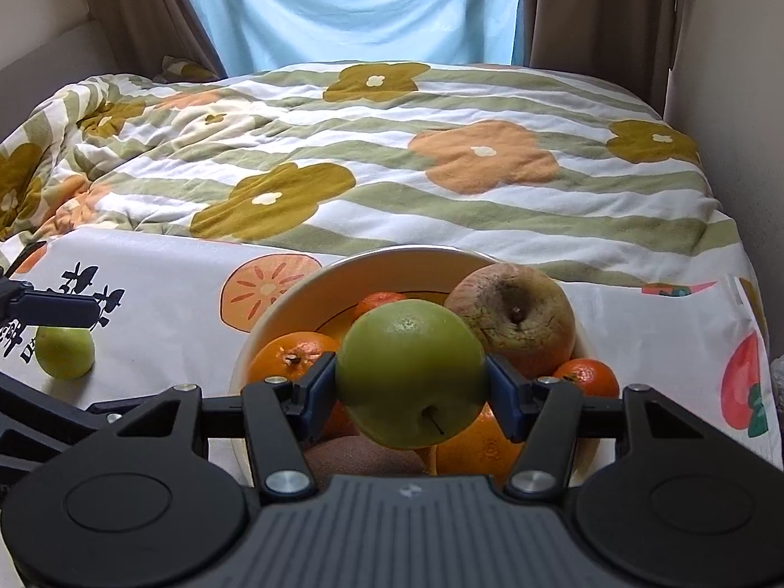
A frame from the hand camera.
Prompt: Relative to the green apple @ [410, 376], which way is the small red tomato @ [591, 376] in the photo: right or left?
Response: Right.

Prompt: The small red tomato @ [591, 376] stays put; to reach it, must the green apple @ [410, 376] move farther from the camera or closer to it?
Response: Farther.

Prompt: With the gripper camera view in mind, would the green apple @ [410, 376] be narrower than 0.09 m? Yes or no?
Response: Yes.

